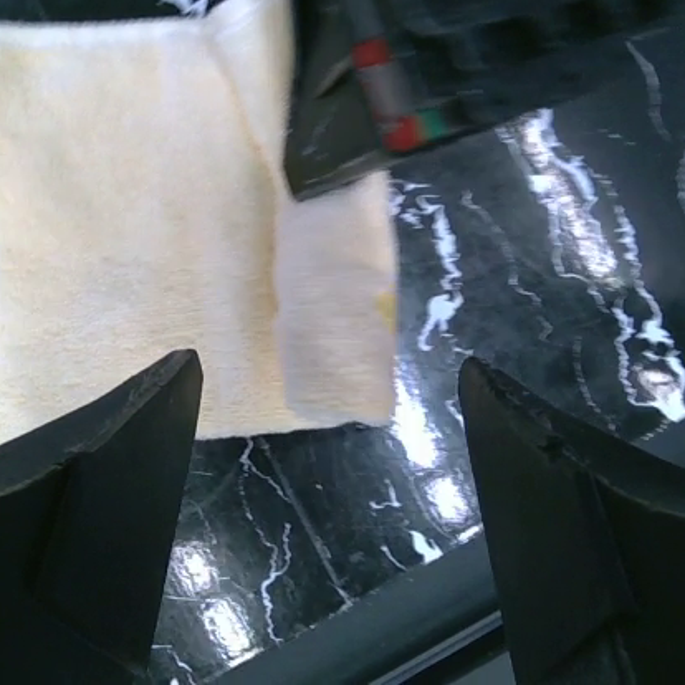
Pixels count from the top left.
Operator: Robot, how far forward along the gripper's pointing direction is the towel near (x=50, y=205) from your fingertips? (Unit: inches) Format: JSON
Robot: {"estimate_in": 2.9}
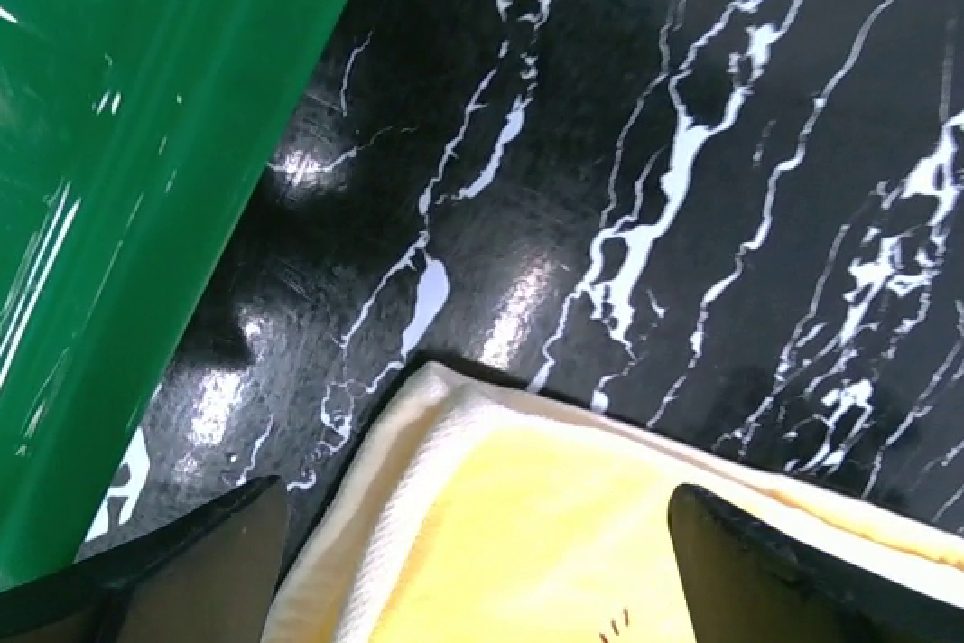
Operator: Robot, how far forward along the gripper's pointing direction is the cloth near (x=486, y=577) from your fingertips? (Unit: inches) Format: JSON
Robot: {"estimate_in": 0.8}
